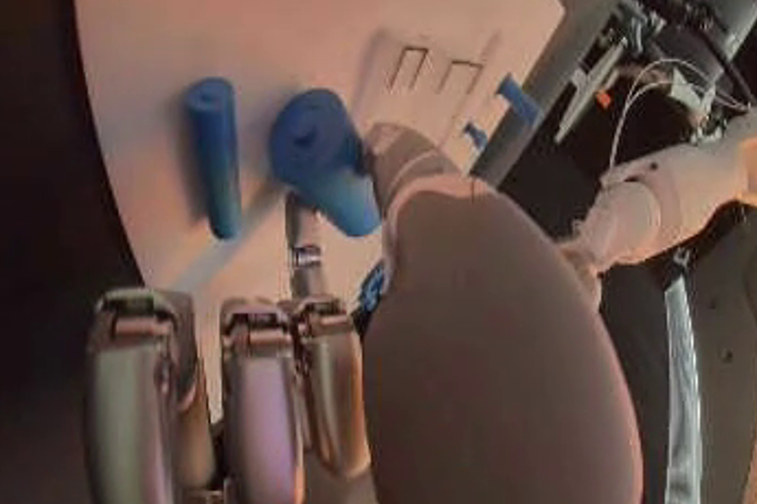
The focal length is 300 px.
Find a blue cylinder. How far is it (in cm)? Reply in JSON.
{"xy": [216, 152], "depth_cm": 7.9}
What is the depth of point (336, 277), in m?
0.273
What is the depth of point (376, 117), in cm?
14.6
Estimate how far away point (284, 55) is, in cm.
9.1
